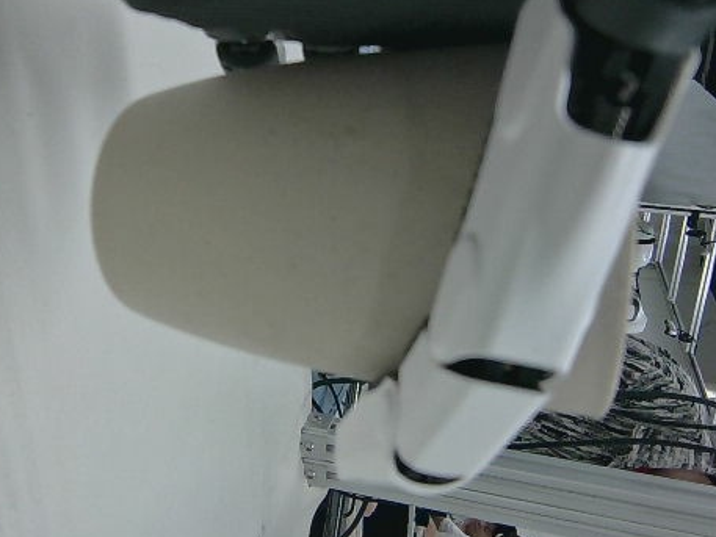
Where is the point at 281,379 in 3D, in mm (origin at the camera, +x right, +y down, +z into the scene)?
(-64, 92, 604)

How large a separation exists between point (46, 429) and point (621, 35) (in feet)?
0.910

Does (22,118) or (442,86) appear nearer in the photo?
(442,86)

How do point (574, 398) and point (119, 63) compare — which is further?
point (119, 63)

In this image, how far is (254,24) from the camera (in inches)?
4.54

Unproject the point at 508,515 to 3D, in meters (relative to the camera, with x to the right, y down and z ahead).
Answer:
(0.134, 0.221, 0.668)

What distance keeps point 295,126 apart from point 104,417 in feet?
0.822

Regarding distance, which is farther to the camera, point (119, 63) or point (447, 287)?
point (119, 63)

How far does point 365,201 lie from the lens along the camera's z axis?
4.77 inches

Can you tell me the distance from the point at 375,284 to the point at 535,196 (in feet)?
0.125

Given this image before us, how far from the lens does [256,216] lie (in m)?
0.128

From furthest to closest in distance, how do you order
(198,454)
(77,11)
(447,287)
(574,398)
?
(198,454) > (77,11) > (574,398) > (447,287)

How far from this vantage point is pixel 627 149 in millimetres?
87

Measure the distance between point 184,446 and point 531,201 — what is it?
1.240 feet

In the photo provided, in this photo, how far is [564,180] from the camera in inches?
3.49

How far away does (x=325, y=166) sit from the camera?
12.4cm

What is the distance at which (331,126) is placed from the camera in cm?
12.5

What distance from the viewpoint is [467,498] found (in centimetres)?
67.9

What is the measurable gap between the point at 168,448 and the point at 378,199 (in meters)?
0.328

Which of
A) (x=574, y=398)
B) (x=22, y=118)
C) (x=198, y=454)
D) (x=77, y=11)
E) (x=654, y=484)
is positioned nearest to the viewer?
(x=574, y=398)

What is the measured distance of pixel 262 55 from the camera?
0.550ft

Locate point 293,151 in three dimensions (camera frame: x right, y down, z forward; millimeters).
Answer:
(-11, -21, 127)

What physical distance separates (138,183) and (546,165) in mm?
84
